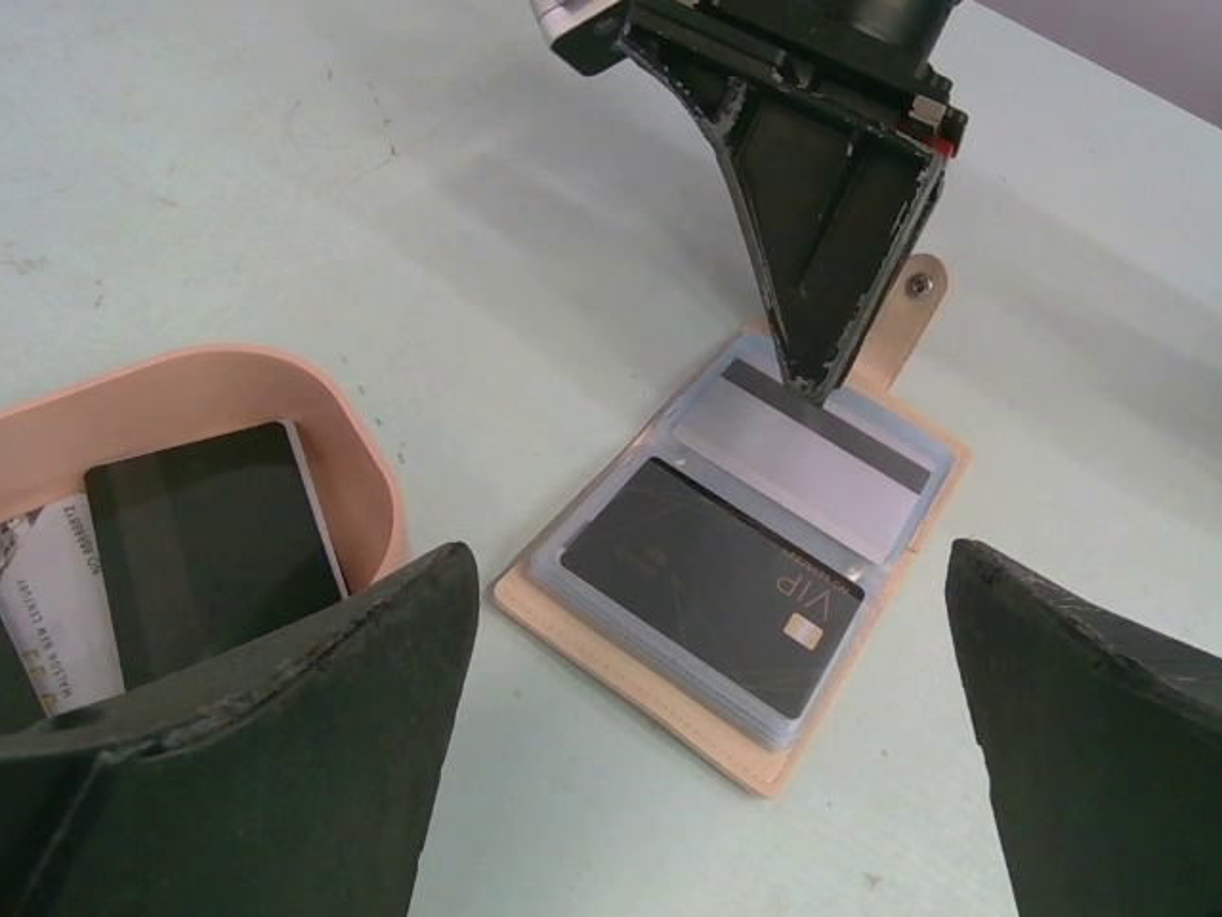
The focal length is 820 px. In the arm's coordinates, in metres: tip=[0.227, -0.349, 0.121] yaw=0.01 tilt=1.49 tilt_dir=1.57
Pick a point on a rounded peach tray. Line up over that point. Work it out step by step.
Rounded peach tray: at (375, 495)
Spot straight below the gripper: (642, 736)
Error right in the picture ≈ -0.081 m
Error up in the picture ≈ 0.053 m
Picture right, in the arm's axes = (cos(yaw), sin(yaw)) = (cos(0.01), sin(0.01)) = (1.000, 0.010)
Picture up, in the arm's axes = (-sin(yaw), cos(yaw)) = (-0.010, 1.000)
Move = error right · picture right + error up · picture up = -0.081 · (1.000, 0.010) + 0.053 · (-0.010, 1.000) = (-0.082, 0.052) m
New position = tip + move = (0.227, -0.349) + (-0.082, 0.052) = (0.145, -0.297) m
Length of the move = √((-0.082)² + 0.052²) = 0.097 m
Lined up before moving (within 0.02 m)? 0.097 ≥ 0.02, so no
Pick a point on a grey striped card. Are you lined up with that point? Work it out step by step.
Grey striped card: at (814, 459)
Spot straight below the gripper: (642, 736)
Error right in the picture ≈ 0.056 m
Error up in the picture ≈ 0.098 m
Picture right, in the arm's axes = (cos(yaw), sin(yaw)) = (cos(0.01), sin(0.01)) = (1.000, 0.010)
Picture up, in the arm's axes = (-sin(yaw), cos(yaw)) = (-0.010, 1.000)
Move = error right · picture right + error up · picture up = 0.056 · (1.000, 0.010) + 0.098 · (-0.010, 1.000) = (0.055, 0.099) m
New position = tip + move = (0.227, -0.349) + (0.055, 0.099) = (0.282, -0.250) m
Length of the move = √(0.055² + 0.099²) = 0.113 m
Lined up (within 0.02 m)? 0.113 ≥ 0.02, so no
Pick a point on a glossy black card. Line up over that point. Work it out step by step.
Glossy black card: at (709, 564)
Spot straight below the gripper: (642, 736)
Error right in the picture ≈ 0.018 m
Error up in the picture ≈ 0.051 m
Picture right, in the arm's axes = (cos(yaw), sin(yaw)) = (cos(0.01), sin(0.01)) = (1.000, 0.010)
Picture up, in the arm's axes = (-sin(yaw), cos(yaw)) = (-0.010, 1.000)
Move = error right · picture right + error up · picture up = 0.018 · (1.000, 0.010) + 0.051 · (-0.010, 1.000) = (0.017, 0.051) m
New position = tip + move = (0.227, -0.349) + (0.017, 0.051) = (0.244, -0.298) m
Length of the move = √(0.017² + 0.051²) = 0.054 m
Lined up before moving (within 0.02 m)? 0.054 ≥ 0.02, so no
